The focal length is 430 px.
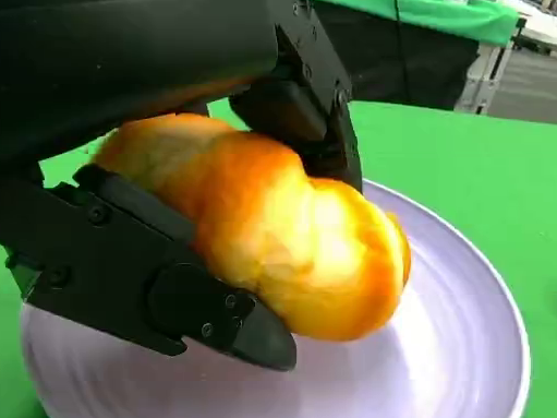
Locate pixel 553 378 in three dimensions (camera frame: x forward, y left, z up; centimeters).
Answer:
(18.3, -11.8, -7.3)

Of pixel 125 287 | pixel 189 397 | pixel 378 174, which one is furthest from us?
pixel 378 174

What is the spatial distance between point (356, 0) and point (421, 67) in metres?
0.195

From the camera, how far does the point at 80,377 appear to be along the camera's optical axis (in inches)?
5.66

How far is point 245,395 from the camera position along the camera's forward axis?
0.157 m

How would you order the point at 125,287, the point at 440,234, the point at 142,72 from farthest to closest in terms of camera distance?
the point at 440,234 > the point at 125,287 > the point at 142,72

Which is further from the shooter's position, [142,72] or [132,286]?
[132,286]

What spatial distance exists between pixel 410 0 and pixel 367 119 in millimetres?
520

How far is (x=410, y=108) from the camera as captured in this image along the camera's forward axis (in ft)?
1.567

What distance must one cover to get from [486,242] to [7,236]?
0.849 ft

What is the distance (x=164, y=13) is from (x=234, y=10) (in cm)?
1.6

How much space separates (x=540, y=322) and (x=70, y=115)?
22.9 cm

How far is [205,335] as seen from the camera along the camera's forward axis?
0.326 feet

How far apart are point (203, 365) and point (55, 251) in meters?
0.100

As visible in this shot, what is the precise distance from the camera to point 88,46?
6.1 cm

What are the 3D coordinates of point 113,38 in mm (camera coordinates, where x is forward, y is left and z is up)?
(63, 25, 26)

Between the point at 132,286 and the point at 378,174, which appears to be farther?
the point at 378,174

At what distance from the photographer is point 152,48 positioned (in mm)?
68

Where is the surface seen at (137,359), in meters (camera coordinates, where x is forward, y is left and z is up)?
(0.161, 0.052, -0.056)

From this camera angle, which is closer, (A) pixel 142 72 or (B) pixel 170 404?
(A) pixel 142 72

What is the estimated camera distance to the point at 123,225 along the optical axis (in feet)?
0.285

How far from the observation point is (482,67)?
88.2 centimetres

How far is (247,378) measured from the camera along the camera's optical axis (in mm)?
163
